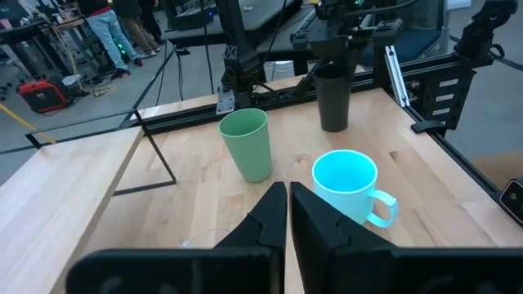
Q: State the distance between the gripper fingertips and the black tumbler. Tell me briefly.
A: 42.8 cm away.
Q: State the distance between the gripper fingertips and the green cup. Tell me briefly.
A: 33.9 cm away.
Q: State the distance between the gripper fingertips and the mug at (344, 167). Tell me briefly.
A: 31.1 cm away.
